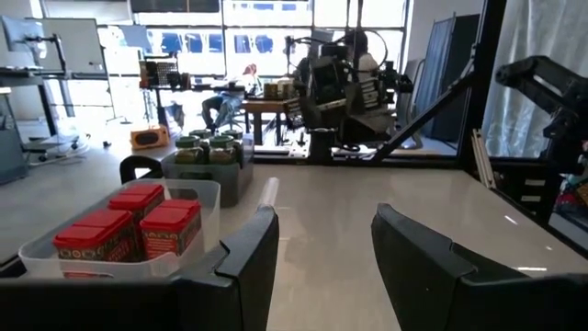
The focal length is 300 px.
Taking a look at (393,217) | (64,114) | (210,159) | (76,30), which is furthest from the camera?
(64,114)

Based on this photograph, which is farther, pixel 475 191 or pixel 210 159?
pixel 475 191

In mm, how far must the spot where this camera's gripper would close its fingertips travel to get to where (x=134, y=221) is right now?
312

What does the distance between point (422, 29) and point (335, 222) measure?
3.415 m

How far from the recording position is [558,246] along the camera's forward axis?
0.444 meters

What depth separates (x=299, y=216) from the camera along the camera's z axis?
1.722ft

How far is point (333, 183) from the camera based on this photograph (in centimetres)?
65.4

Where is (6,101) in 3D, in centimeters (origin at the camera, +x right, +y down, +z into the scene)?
(-265.1, -61.2, 269.6)

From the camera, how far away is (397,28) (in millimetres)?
3306

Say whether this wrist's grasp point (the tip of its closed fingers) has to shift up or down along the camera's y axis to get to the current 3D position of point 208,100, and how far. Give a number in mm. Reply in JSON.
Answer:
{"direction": "up", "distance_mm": 710}

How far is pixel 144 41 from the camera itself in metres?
3.426

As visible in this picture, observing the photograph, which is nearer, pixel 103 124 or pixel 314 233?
pixel 314 233

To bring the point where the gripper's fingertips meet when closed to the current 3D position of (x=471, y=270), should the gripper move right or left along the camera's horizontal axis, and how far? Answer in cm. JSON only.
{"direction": "right", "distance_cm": 2.6}

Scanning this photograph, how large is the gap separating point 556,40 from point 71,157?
4352 mm

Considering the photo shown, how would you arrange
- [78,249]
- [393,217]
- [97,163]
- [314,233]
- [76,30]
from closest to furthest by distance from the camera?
[393,217] < [78,249] < [314,233] < [97,163] < [76,30]

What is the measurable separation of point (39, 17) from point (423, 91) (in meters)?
4.157

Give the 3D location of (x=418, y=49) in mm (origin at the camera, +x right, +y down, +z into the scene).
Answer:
(1358, -1329, 3293)

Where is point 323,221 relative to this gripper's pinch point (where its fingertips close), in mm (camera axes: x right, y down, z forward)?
(37, 71, 400)

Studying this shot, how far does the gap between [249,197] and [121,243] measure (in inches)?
11.33

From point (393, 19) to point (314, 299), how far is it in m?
3.610

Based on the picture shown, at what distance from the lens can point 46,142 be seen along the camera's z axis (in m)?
3.167

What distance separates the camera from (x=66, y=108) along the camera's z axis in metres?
3.473

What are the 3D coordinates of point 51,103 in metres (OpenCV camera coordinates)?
(-2.865, -0.762, 3.442)

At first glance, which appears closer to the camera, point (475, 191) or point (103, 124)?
point (475, 191)

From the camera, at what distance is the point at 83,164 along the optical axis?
2.774 meters

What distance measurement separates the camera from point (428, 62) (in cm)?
320.7

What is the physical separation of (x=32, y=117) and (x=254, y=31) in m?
2.736
